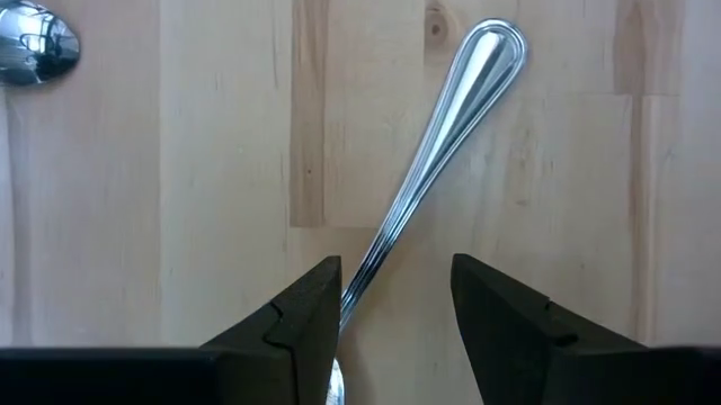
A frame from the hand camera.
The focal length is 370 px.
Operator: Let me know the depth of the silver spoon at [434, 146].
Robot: 0.122 m
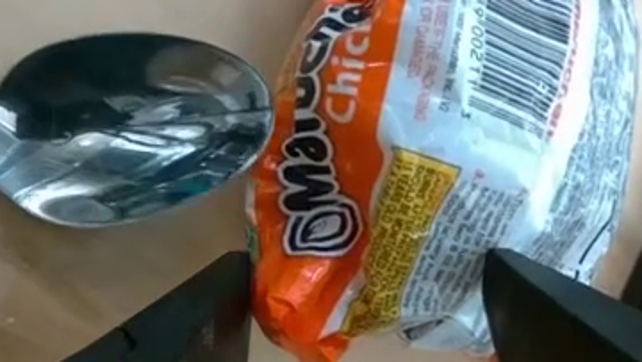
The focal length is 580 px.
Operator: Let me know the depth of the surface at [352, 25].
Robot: 0.104 m
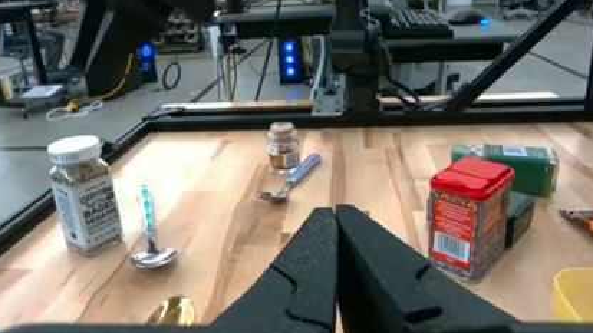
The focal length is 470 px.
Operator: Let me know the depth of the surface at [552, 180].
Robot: 0.492 m
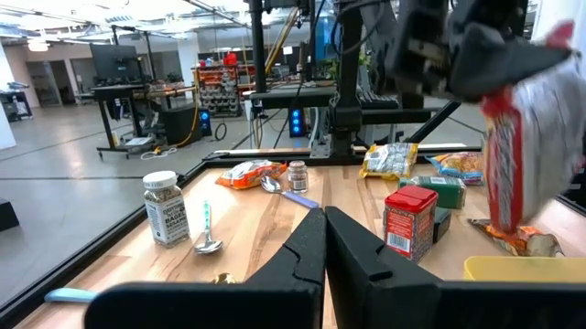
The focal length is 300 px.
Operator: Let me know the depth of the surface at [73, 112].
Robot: 5.596 m
